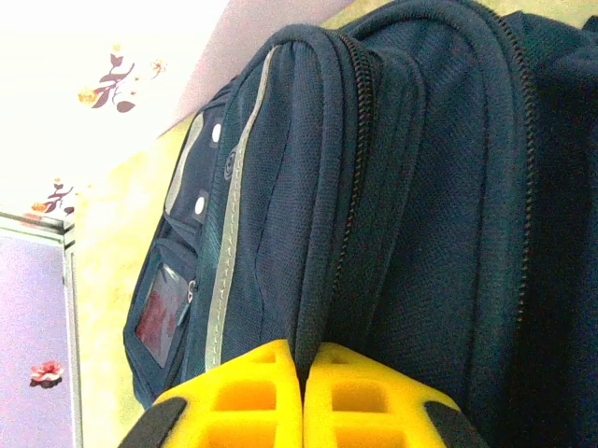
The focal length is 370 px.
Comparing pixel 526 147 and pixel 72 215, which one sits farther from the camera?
pixel 72 215

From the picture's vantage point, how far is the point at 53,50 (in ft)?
1.243

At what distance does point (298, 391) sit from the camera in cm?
6.6

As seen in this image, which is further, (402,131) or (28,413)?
(28,413)

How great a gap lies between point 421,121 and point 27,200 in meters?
0.638

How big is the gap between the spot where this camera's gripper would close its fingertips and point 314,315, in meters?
0.019

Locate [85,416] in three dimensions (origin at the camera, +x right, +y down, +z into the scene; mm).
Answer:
(-263, 238, 448)

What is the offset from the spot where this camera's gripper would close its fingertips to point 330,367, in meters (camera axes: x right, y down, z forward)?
(0.005, 0.000, -0.020)

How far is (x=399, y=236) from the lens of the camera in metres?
0.092

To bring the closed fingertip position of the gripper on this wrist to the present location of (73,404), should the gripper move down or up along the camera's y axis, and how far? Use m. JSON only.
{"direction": "down", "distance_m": 0.217}

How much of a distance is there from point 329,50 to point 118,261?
48.8 centimetres

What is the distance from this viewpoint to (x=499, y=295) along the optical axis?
0.077 metres

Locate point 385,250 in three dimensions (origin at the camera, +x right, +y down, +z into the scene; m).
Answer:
(0.021, 0.007, 0.089)

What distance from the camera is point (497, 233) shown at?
0.078 meters

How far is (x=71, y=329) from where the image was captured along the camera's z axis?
0.541 meters

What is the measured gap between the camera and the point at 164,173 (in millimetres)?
495

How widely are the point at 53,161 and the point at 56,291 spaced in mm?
212

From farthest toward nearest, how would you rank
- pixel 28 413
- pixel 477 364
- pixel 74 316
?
pixel 74 316 > pixel 28 413 > pixel 477 364

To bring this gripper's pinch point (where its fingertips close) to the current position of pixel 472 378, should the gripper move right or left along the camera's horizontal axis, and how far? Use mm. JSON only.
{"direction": "right", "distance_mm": 36}

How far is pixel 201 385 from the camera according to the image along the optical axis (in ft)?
0.222

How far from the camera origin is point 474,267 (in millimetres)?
81

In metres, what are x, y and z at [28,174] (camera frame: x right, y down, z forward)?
(-0.379, -0.070, 0.509)

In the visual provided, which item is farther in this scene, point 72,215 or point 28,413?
point 72,215

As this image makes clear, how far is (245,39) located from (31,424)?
22.00 inches

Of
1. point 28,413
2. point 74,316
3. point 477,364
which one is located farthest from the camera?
point 74,316

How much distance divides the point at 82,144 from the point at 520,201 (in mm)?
547
